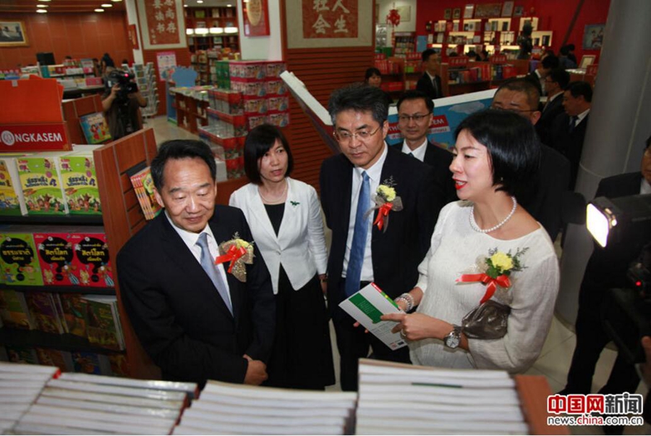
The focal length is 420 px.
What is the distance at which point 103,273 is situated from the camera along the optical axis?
8.07 feet

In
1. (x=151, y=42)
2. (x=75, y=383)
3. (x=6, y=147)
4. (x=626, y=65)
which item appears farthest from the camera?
(x=151, y=42)

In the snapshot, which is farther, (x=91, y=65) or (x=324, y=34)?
(x=91, y=65)

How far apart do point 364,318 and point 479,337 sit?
57 cm

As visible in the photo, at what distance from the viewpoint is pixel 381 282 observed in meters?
2.21

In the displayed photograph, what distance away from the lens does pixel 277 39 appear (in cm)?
571

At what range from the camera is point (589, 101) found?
13.8ft

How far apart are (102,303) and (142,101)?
168 inches

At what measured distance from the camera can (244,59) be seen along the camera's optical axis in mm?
6652

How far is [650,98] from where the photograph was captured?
9.07ft

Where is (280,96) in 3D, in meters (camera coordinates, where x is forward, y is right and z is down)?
(5.84, -0.63, -1.70)

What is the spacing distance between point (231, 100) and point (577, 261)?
447 cm

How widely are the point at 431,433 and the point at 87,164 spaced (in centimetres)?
227

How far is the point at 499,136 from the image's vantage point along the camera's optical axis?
1.54 metres

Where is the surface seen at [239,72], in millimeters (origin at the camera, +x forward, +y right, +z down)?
(5555, -1152, -1942)

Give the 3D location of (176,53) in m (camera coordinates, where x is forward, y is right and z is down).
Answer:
(13.72, -4.89, -5.42)

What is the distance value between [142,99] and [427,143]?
4.47 m

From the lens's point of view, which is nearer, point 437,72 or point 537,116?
point 537,116

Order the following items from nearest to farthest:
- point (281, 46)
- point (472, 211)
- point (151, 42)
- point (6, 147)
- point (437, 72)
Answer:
point (472, 211)
point (6, 147)
point (281, 46)
point (437, 72)
point (151, 42)

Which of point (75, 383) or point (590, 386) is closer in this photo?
point (75, 383)

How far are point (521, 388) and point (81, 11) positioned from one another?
23989mm

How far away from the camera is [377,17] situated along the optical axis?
62.3 feet

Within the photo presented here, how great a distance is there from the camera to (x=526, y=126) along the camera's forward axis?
5.11 ft
